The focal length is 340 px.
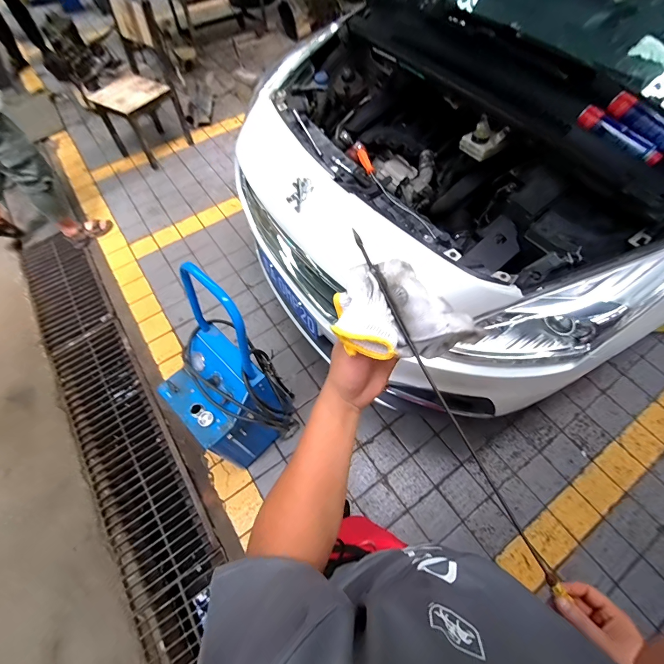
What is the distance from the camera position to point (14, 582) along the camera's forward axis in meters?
1.282

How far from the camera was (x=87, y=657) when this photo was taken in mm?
1200

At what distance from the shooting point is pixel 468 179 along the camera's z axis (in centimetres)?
118.5

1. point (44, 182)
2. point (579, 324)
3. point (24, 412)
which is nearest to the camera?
point (579, 324)

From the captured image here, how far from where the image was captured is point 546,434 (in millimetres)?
1497

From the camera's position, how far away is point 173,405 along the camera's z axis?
1.140m

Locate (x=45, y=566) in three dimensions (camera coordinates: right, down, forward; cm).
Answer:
(-111.3, 91.1, 131.5)

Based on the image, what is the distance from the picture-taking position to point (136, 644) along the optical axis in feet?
4.090

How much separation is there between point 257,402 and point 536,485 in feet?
3.992

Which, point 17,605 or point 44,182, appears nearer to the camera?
point 17,605

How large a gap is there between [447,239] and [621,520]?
135.5 cm

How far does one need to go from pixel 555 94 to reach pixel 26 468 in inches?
92.26

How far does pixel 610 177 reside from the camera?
2.785 ft

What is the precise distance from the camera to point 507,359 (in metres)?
0.869

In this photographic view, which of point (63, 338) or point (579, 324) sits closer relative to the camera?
point (579, 324)

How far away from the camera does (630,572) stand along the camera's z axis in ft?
4.090

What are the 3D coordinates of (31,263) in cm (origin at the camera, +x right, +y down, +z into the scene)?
(-185.1, -42.5, 208.5)

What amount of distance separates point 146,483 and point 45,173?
65.56 inches

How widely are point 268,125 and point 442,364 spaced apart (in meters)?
1.040

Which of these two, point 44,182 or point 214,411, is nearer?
point 214,411

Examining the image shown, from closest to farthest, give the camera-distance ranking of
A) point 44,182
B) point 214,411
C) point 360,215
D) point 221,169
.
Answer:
point 360,215 → point 214,411 → point 44,182 → point 221,169

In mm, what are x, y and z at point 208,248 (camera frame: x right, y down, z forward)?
(-761, -517, 2083)

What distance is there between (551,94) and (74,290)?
7.936ft
